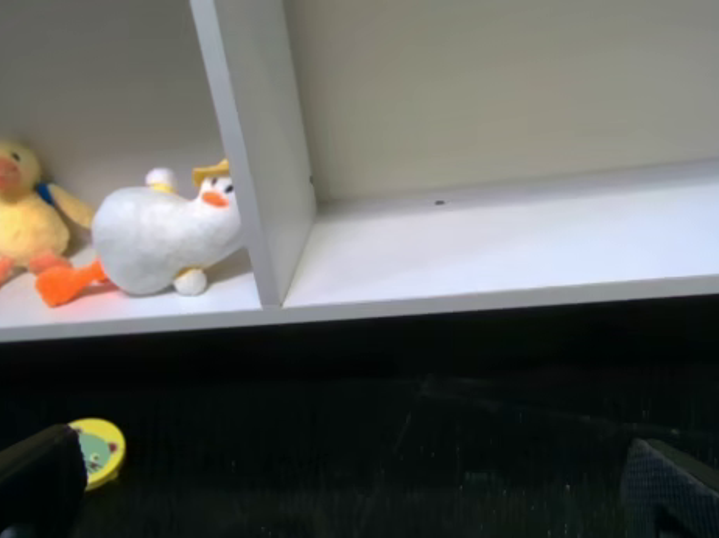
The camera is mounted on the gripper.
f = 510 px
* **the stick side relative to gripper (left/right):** Left
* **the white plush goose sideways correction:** 119mm to the left
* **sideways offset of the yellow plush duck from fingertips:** 272mm to the left
